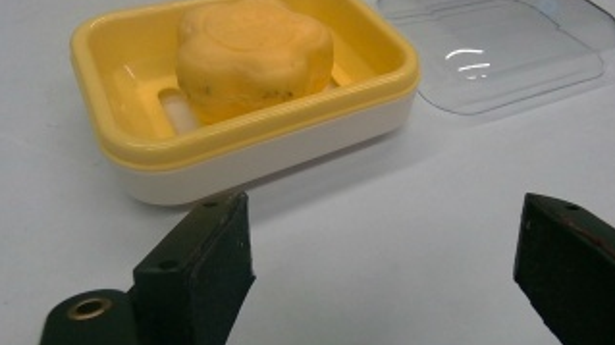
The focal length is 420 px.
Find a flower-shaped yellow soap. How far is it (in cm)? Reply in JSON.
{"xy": [253, 62], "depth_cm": 15.1}
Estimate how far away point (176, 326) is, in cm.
6.7
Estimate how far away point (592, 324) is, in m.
0.075
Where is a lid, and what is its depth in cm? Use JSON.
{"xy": [515, 39], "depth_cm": 26.4}
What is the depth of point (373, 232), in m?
0.165
